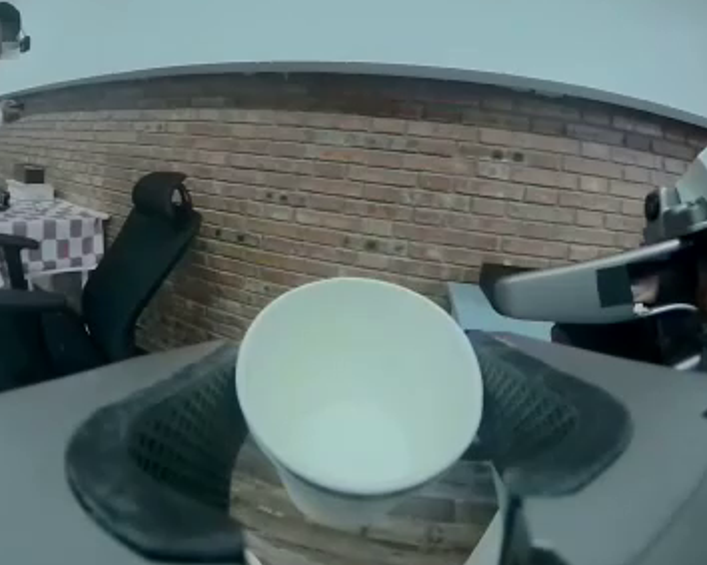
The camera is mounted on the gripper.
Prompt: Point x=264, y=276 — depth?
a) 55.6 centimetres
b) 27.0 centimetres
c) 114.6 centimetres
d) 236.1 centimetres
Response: c

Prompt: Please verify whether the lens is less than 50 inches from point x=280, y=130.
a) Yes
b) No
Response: a

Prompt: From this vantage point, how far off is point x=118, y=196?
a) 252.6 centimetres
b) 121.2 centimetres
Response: b

